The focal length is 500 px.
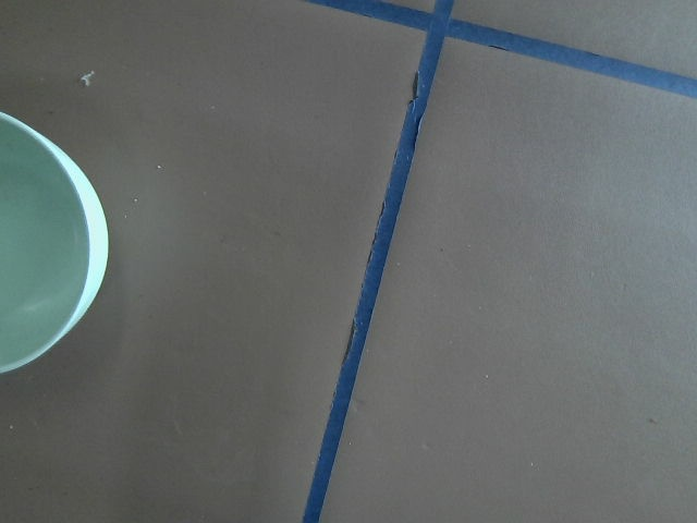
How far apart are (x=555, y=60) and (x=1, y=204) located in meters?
0.325

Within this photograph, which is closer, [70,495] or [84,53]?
[84,53]

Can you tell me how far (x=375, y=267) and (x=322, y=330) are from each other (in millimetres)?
49

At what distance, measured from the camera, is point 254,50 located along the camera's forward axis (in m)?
0.288

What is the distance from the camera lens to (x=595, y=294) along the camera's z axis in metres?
0.295

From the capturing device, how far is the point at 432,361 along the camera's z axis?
30.1cm

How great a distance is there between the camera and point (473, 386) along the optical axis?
0.301 m

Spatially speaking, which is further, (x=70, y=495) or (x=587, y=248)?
(x=70, y=495)

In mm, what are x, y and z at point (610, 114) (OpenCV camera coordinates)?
(148, -82, 286)

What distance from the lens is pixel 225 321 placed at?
302 millimetres

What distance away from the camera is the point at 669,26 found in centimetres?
28.1

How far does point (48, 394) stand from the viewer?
309 mm

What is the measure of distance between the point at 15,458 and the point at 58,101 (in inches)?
8.66

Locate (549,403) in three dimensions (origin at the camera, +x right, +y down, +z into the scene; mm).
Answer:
(119, 86, 301)

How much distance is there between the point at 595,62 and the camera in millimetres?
283

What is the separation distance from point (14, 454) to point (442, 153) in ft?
1.051

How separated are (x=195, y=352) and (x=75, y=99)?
0.538 ft

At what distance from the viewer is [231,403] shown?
306 millimetres

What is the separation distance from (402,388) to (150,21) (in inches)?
10.21

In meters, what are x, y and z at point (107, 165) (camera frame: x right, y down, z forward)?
(-0.143, -0.056, 0.296)
